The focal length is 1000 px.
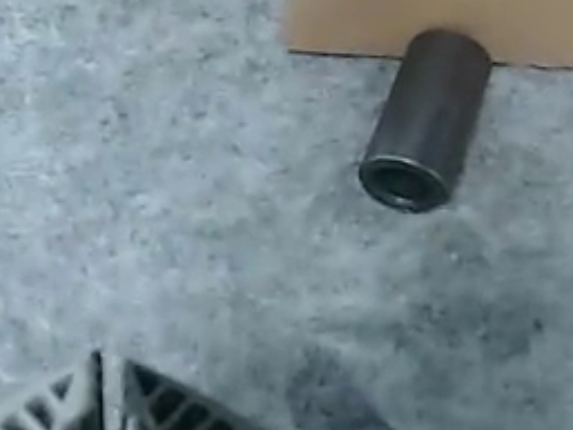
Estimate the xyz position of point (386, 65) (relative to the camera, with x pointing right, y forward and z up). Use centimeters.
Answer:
(2.1, 21.1, 3.1)

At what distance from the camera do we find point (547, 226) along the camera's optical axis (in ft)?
0.648

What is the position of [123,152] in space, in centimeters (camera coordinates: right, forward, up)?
(-3.3, 20.0, 1.3)

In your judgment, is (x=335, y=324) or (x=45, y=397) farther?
(x=335, y=324)

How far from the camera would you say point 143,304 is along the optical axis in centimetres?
18.6

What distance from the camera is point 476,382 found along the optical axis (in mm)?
182

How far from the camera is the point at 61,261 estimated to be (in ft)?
0.618

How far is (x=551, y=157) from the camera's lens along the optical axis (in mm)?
206

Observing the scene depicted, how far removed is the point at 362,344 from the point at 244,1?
0.081 meters

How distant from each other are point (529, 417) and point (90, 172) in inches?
3.71

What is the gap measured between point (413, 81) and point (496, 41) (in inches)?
0.98

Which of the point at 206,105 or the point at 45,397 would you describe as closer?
the point at 45,397

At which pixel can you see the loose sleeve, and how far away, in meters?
(426, 119), 0.193 meters

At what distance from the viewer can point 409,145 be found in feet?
0.622

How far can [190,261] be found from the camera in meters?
0.190

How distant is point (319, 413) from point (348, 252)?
1.25 inches

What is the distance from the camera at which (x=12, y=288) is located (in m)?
0.186

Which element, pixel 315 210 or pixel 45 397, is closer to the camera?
pixel 45 397
